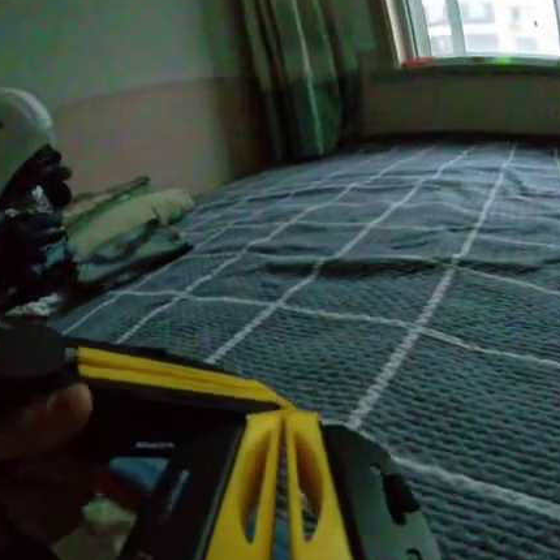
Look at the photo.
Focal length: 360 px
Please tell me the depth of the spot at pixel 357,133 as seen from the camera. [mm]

Close to 2541 mm.

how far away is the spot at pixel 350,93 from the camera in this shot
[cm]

Its depth is about 239.6 cm.

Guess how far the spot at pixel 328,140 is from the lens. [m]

Approximately 2.436 m.

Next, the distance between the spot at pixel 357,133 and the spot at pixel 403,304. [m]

Estimated: 2.287 m.

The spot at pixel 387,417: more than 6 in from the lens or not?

Yes.

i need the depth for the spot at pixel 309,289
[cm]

That's 66.0 cm.

